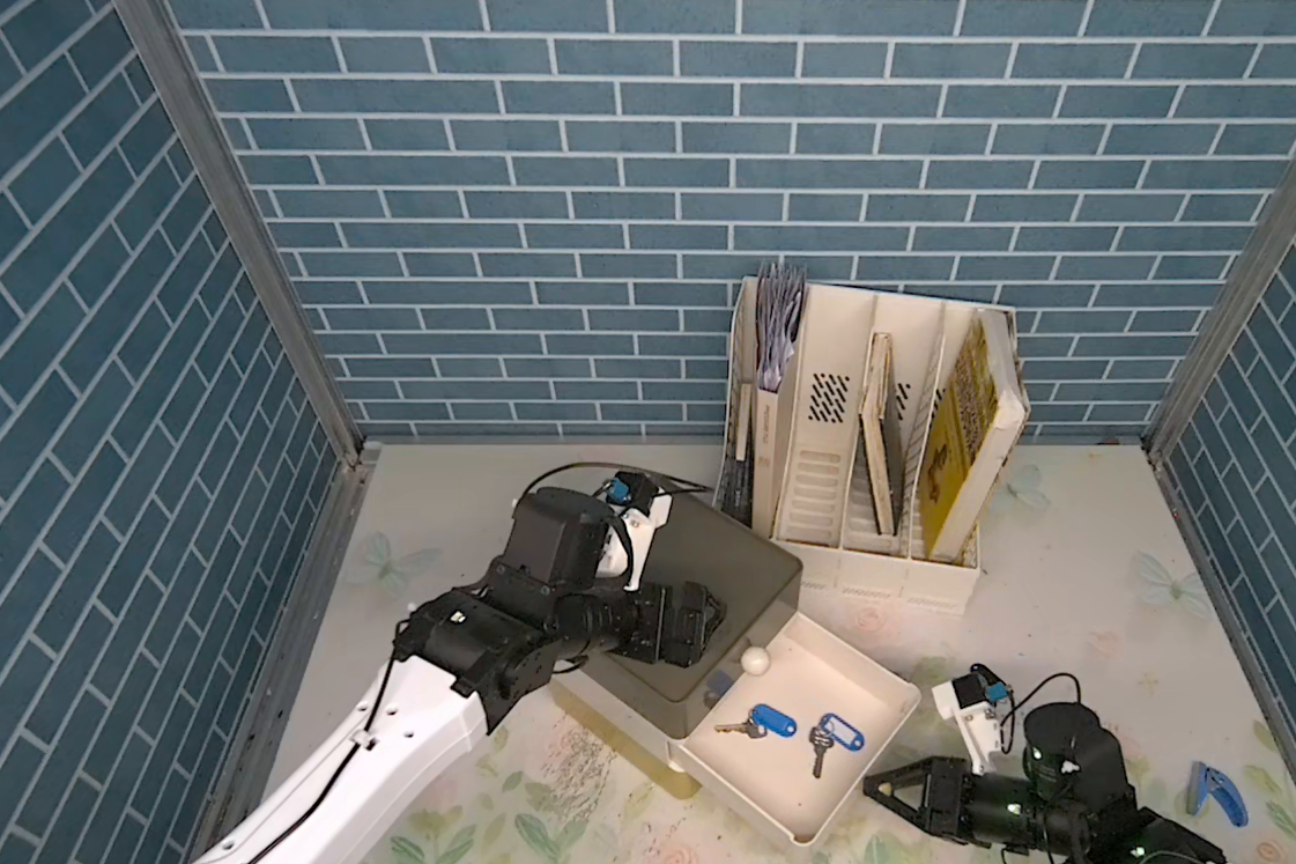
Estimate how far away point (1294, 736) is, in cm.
100.1
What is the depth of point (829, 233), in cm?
101.0
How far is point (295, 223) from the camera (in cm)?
100.1
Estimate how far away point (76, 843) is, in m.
0.74
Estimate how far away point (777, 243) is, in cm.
102.6
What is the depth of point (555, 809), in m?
0.89
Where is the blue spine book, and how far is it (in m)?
(776, 344), 0.901 m
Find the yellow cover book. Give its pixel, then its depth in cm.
(975, 378), 97.4 cm
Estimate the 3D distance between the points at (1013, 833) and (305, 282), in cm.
100.8
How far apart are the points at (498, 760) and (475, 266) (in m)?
0.59
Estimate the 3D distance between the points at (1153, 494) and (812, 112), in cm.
70.8
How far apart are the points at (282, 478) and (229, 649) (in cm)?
23.8
